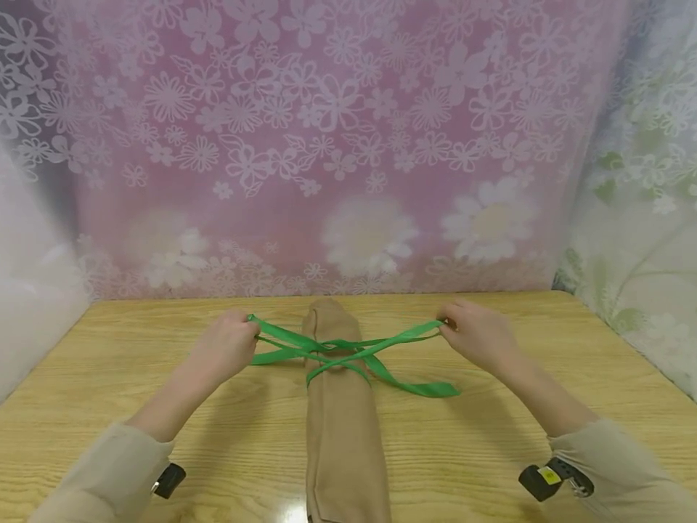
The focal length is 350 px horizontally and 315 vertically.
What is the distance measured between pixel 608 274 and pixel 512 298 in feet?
0.544

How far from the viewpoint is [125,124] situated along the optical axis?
498mm

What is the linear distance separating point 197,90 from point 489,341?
1.751 ft

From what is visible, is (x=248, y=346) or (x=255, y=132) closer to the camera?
(x=248, y=346)

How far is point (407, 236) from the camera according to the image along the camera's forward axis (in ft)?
2.185

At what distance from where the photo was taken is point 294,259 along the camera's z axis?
669mm

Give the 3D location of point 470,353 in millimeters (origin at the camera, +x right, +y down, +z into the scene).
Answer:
(137, 116, 403)

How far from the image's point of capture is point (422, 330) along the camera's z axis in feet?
1.565

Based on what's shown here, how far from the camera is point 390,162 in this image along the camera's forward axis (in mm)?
583

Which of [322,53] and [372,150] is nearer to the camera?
[322,53]

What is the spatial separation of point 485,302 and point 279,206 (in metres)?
0.456

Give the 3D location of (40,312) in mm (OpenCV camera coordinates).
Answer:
(-502, 93, 537)

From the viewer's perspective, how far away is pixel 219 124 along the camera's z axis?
1.723 ft

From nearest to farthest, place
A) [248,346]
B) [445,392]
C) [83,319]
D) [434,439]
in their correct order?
[248,346], [434,439], [445,392], [83,319]

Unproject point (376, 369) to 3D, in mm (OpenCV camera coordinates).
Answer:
(43, 185, 546)

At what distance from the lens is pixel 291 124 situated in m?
0.534

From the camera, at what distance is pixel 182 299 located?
0.699m

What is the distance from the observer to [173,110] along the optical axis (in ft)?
1.632

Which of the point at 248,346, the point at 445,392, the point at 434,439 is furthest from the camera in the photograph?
the point at 445,392

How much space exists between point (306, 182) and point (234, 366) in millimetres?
345

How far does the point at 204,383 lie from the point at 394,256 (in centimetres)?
44.1

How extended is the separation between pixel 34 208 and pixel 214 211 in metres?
0.272

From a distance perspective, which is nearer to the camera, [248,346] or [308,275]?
[248,346]
